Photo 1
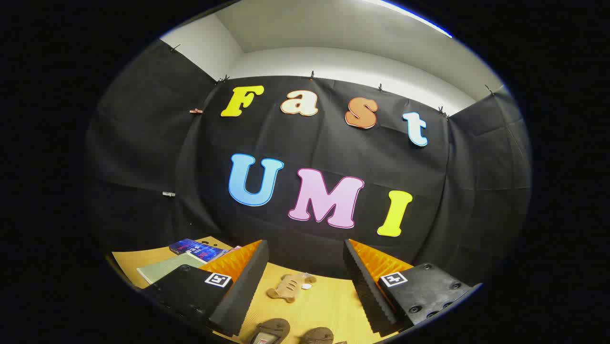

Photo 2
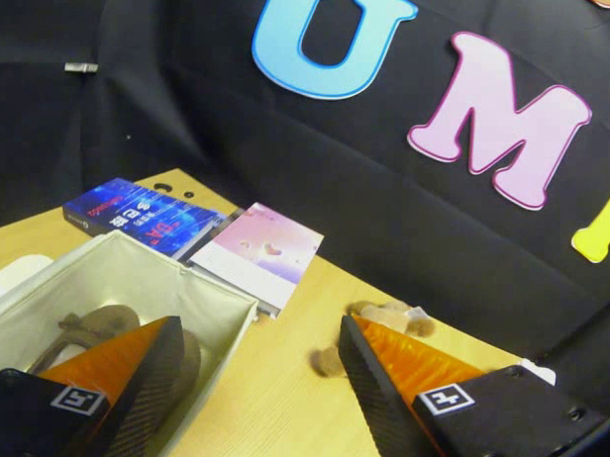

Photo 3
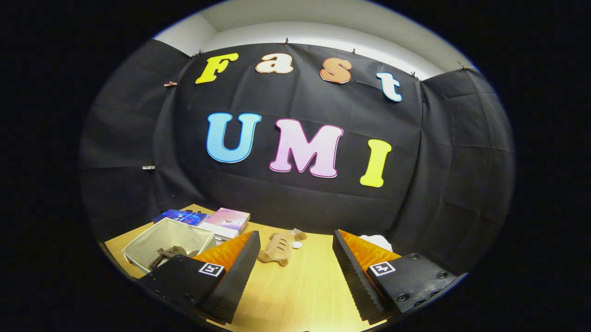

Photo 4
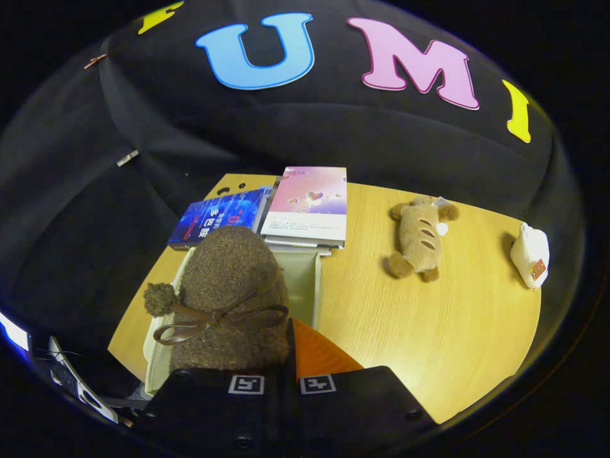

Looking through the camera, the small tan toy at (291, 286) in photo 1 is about 0.464 m away.
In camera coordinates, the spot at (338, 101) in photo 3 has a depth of 0.719 m.
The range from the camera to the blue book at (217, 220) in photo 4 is 0.483 m.
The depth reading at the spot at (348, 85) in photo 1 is 0.878 m.
